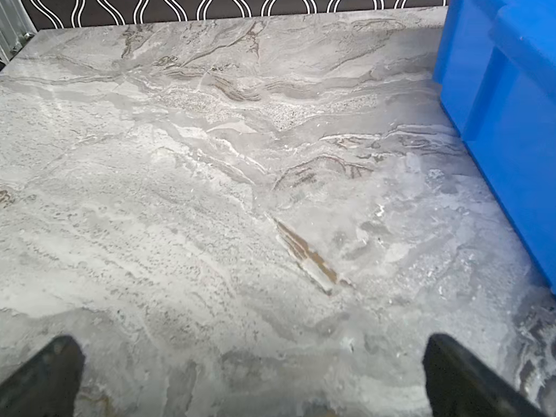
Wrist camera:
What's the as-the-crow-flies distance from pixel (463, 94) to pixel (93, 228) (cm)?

about 24.6 cm

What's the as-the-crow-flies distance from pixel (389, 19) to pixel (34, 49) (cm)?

about 38.9 cm

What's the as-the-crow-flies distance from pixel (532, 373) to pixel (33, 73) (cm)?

about 42.6 cm

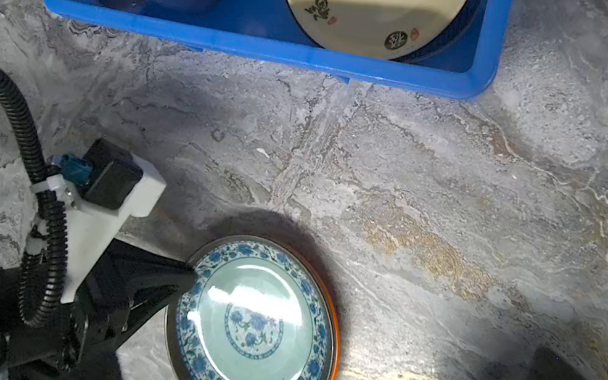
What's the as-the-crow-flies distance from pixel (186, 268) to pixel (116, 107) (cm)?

about 19.0 cm

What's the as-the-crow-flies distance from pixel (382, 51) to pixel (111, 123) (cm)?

about 30.0 cm

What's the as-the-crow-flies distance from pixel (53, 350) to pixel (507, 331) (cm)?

about 30.4 cm

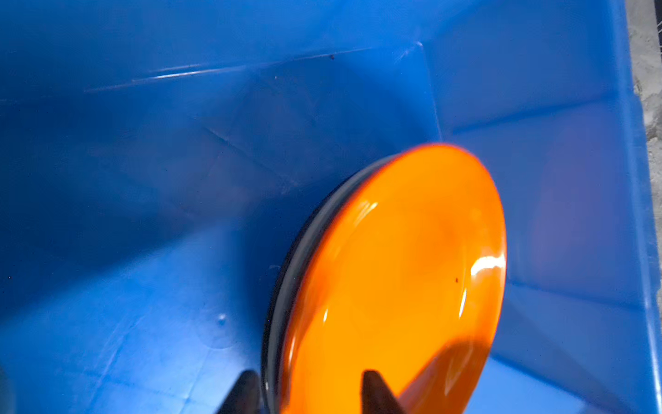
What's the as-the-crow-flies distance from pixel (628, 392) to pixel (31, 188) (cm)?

about 29.0 cm

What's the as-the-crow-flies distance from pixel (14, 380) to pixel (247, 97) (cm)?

about 14.1 cm

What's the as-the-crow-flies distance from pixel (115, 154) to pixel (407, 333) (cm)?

about 15.5 cm

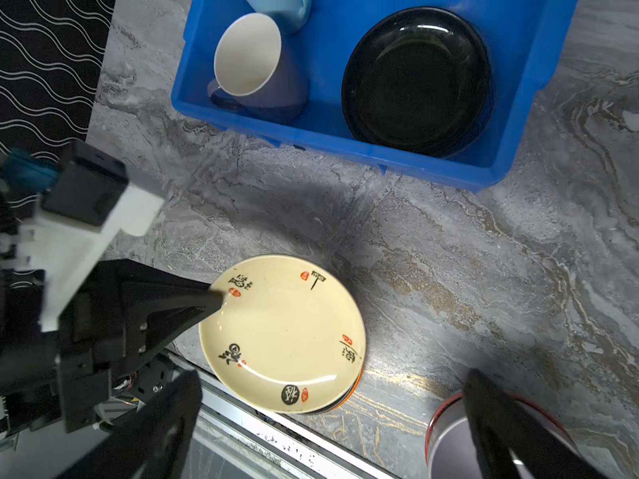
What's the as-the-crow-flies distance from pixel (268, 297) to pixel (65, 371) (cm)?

about 13.7 cm

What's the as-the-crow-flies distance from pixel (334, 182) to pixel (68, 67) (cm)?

about 61.3 cm

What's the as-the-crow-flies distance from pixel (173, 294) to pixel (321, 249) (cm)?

about 18.3 cm

